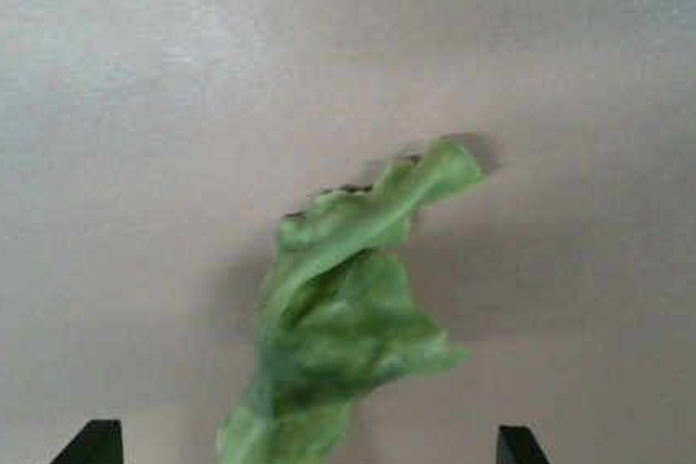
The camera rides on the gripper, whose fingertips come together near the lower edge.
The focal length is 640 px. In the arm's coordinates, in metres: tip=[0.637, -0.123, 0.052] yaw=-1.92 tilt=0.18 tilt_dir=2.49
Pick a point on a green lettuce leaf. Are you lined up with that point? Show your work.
Green lettuce leaf: at (339, 328)
Where the gripper would land: (319, 410)
Error right in the image ≈ 0.006 m
Error up in the image ≈ 0.024 m
Image right, in the arm's axes = (cos(yaw), sin(yaw)) = (cos(-1.92), sin(-1.92)) = (-0.342, -0.940)
Image up, in the arm's axes = (-sin(yaw), cos(yaw)) = (0.940, -0.342)
Move = error right × image right + error up × image up = 0.006 × (-0.342, -0.940) + 0.024 × (0.940, -0.342) = (0.021, -0.014) m
Goal = tip + move = (0.637, -0.123) + (0.021, -0.014) = (0.658, -0.137) m
Distance to move = √(0.021² + (-0.014)²) = 0.025 m
Lined up (within 0.02 m)? 0.025 ≥ 0.02, so no
